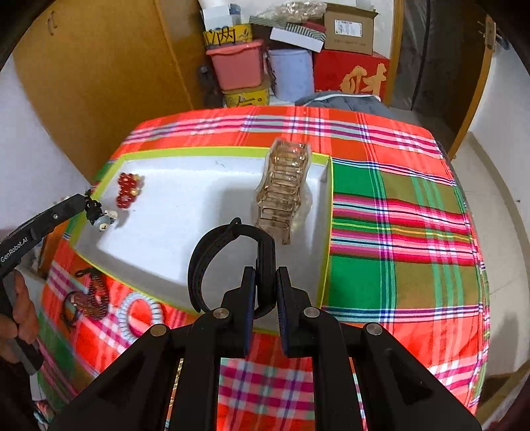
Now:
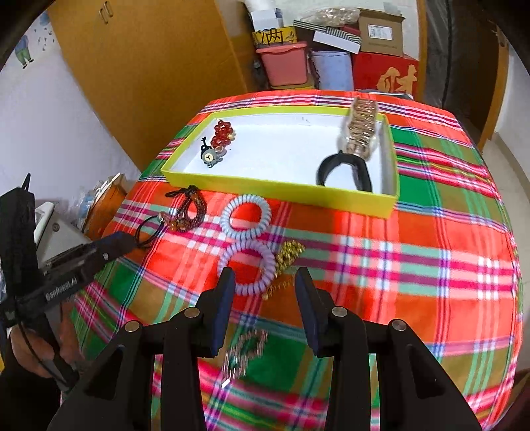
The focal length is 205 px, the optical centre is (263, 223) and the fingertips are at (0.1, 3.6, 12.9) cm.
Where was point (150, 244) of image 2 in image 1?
[75, 324]
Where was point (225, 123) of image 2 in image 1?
[127, 175]
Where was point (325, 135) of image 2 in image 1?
[243, 185]
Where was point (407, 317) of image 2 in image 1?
out of view
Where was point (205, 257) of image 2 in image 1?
[115, 354]
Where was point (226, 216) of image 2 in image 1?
[125, 312]
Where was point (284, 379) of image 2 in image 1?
out of view
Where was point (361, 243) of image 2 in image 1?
[264, 370]
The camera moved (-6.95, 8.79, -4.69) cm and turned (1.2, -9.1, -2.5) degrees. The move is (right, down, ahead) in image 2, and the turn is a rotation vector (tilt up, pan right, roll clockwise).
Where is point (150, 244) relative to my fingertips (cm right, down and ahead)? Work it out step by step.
Match in image 1: (75, 324)
Lens distortion: too large to triangulate
Estimated depth ~ 21.5 cm
Right of the camera ~ -13.3 cm
Down from the camera ~ 2.6 cm
From the fingertips = (right, down, depth) - fingertips = (-13.3, 2.6, 21.5) - (0.1, 3.6, 12.9) = (-13.4, -1.0, 8.6) cm
If I closed now, would that point be between the fingertips? no
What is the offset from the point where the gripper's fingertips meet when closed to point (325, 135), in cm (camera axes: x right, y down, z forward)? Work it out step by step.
Match in image 1: (243, 185)
Lens distortion: too large to triangulate
Estimated depth ~ 24.6 cm
Right of the camera ~ 8.2 cm
Down from the camera ~ -11.6 cm
From the fingertips = (right, down, depth) - fingertips = (8.2, -11.6, 24.6) - (0.1, 3.6, 12.9) = (8.1, -15.2, 11.7) cm
If I closed now, would that point be between the fingertips? no
